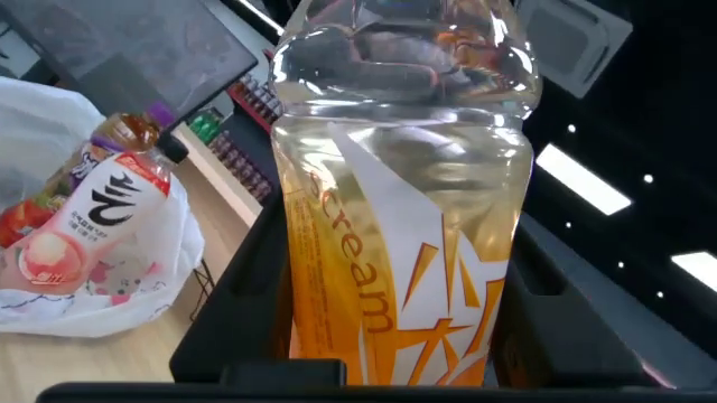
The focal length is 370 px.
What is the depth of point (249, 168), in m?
2.25
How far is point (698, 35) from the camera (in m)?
2.02
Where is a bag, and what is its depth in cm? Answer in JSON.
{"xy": [50, 118], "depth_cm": 44.1}
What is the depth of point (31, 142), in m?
0.46
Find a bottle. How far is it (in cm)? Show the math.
Pixel: (48, 262)
Edge pixels: (72, 195), (116, 243)
Apparent span = √((116 − 72)² + (243 − 195)²) = 65 px
Actual span ≈ 5.8 cm
Distance = focal length × actual span / apparent span = 370 × 5.8 / 65 = 33.0 cm
